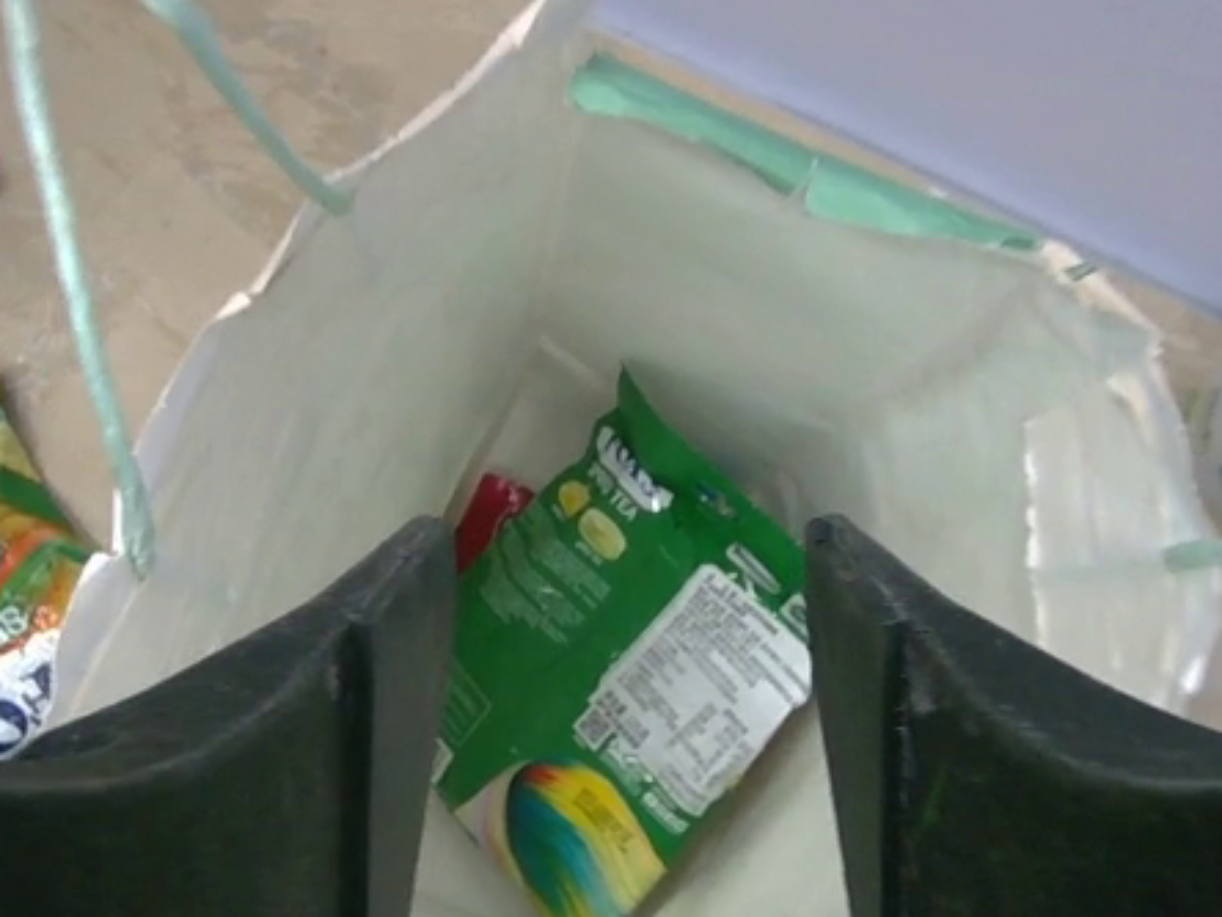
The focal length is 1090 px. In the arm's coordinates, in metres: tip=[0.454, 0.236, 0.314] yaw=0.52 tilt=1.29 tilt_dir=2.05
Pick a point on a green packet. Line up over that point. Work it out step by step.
Green packet: pixel (628, 640)
Where the gripper would land: (535, 735)
Offset right in the image ~ 0.029 m
Offset up in the image ~ 0.031 m
Image right, in the arm's axes = (cos(yaw), sin(yaw)) = (cos(0.52), sin(0.52)) = (0.868, 0.497)
Image up, in the arm's axes = (-sin(yaw), cos(yaw)) = (-0.497, 0.868)
Move = offset right * image right + offset up * image up = 0.029 * (0.868, 0.497) + 0.031 * (-0.497, 0.868) = (0.010, 0.041) m
Goal = tip + move = (0.454, 0.236) + (0.010, 0.041) = (0.464, 0.277) m
Length of the move = sqrt(0.010**2 + 0.041**2) = 0.042 m
Lined up already (within 0.02 m)? 0.042 >= 0.02, so no
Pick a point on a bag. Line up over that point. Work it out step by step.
Bag: pixel (904, 364)
Where the gripper would land: (535, 735)
Offset right in the image ~ 0.091 m
Offset up in the image ~ 0.086 m
Image right, in the arm's axes = (cos(yaw), sin(yaw)) = (cos(0.52), sin(0.52)) = (0.868, 0.497)
Image up, in the arm's axes = (-sin(yaw), cos(yaw)) = (-0.497, 0.868)
Move = offset right * image right + offset up * image up = 0.091 * (0.868, 0.497) + 0.086 * (-0.497, 0.868) = (0.036, 0.120) m
Goal = tip + move = (0.454, 0.236) + (0.036, 0.120) = (0.490, 0.356) m
Length of the move = sqrt(0.036**2 + 0.120**2) = 0.125 m
Lined up already (within 0.02 m)? 0.125 >= 0.02, so no
